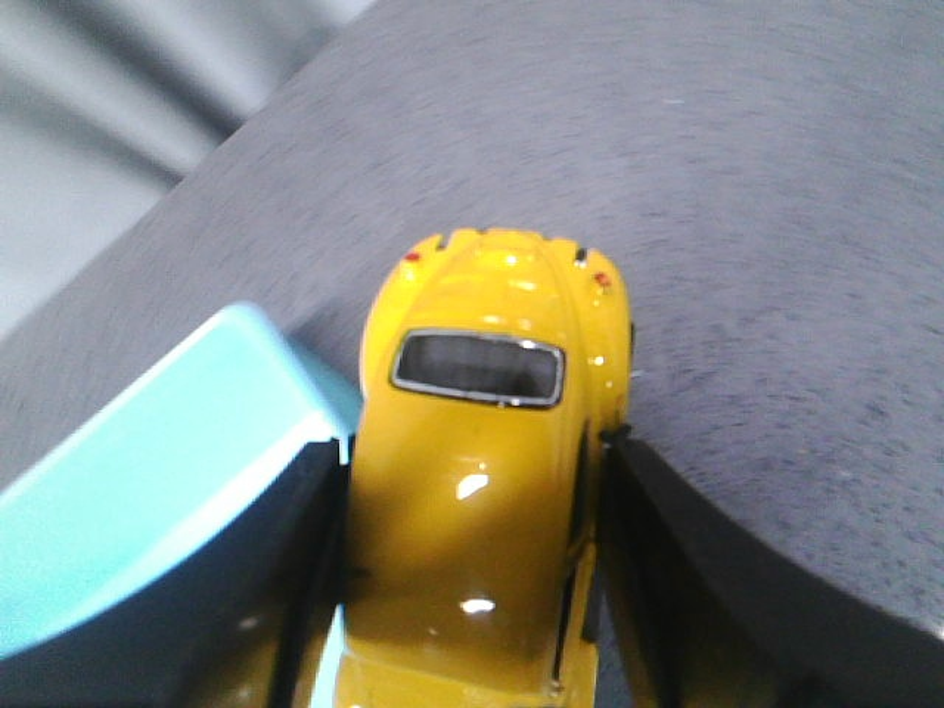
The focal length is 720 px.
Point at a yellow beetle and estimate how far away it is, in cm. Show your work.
Location: (496, 354)
Endpoints: (352, 462), (598, 482)
Apparent span = √((598 − 352)² + (482 − 462)²) = 247 px
Actual span ≈ 3.8 cm
Distance from the camera = focal length × actual span / apparent span = 720 × 3.8 / 247 = 11.1 cm
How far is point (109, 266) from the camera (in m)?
0.45
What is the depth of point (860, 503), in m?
0.29
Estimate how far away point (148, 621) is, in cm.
6.9
